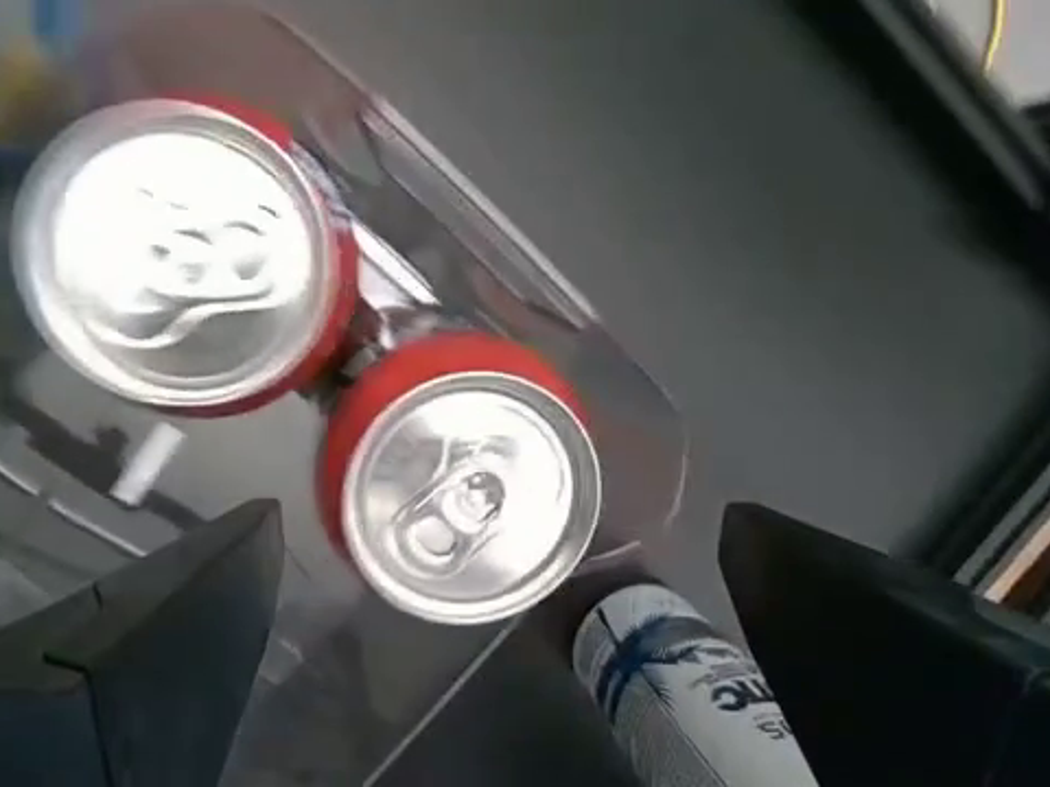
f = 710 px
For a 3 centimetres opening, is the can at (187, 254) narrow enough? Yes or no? No
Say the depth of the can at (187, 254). 13.0 centimetres
